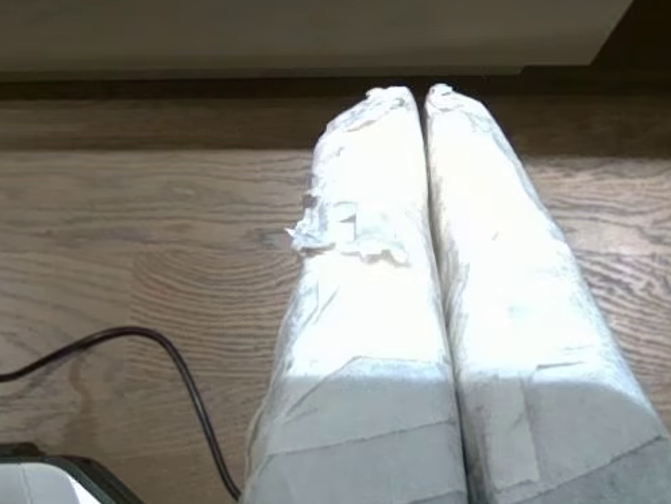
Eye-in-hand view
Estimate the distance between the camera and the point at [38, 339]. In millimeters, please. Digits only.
884
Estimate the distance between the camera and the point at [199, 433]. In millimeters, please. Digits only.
862
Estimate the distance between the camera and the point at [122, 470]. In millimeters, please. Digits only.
857
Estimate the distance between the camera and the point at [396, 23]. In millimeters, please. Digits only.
724
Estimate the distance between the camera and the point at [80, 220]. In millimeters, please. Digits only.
904
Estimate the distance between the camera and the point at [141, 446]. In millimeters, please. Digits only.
862
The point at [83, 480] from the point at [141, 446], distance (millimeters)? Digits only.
250
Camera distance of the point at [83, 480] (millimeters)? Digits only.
614
